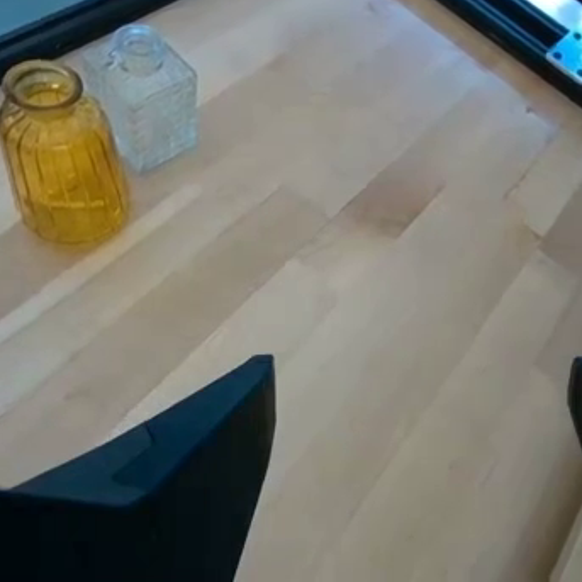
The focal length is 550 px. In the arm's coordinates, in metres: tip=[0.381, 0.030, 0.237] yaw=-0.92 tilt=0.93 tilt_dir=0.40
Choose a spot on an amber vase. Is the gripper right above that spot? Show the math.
Amber vase: at (70, 189)
Going straight down, the gripper lands at: (255, 530)
Offset right in the picture ~ -0.132 m
Offset up in the picture ~ 0.170 m
Picture right, in the arm's axes = (cos(yaw), sin(yaw)) = (cos(-0.92), sin(-0.92)) = (0.606, -0.796)
Picture up, in the arm's axes = (-sin(yaw), cos(yaw)) = (0.796, 0.606)
Move = offset right * picture right + offset up * picture up = -0.132 * (0.606, -0.796) + 0.170 * (0.796, 0.606) = (0.055, 0.208) m
Target = tip + move = (0.381, 0.030) + (0.055, 0.208) = (0.436, 0.238) m
Length of the move = sqrt(0.055**2 + 0.208**2) = 0.215 m
Lined up (within 0.02 m)? 0.215 >= 0.02, so no
